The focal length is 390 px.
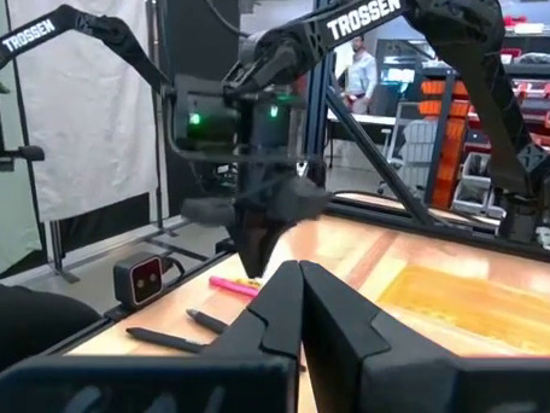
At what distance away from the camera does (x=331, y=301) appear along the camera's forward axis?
0.08 m

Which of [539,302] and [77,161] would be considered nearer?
[539,302]

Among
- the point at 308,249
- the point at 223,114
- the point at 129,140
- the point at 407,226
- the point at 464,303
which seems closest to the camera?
the point at 223,114

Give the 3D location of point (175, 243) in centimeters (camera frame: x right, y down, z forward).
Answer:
(-65.7, 24.2, 255.2)

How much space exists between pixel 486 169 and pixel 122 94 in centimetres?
199.5

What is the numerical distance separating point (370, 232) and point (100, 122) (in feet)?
6.28

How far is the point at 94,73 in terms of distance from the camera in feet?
6.69

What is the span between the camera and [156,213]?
2.70 m

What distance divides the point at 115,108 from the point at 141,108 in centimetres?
19.4

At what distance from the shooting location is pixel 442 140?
2.24 m

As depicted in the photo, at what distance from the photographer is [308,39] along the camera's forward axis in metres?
0.40

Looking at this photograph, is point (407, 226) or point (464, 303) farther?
point (407, 226)

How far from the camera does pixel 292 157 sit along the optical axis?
0.42 m

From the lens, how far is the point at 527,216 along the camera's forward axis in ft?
2.00

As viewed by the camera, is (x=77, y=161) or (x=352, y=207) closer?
(x=352, y=207)

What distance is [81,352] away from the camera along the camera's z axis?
343mm

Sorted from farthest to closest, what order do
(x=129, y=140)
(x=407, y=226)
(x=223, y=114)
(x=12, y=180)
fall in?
(x=129, y=140), (x=12, y=180), (x=407, y=226), (x=223, y=114)

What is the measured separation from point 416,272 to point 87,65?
2.07 m

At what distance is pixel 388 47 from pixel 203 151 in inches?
156.39

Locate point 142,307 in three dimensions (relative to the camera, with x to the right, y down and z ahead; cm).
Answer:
(-14.2, 10.8, 41.4)

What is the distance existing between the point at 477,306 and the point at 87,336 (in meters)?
0.41

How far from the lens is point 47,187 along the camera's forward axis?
1.97m

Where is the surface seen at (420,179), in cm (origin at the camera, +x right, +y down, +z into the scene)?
(88.9, -16.7, 243.5)
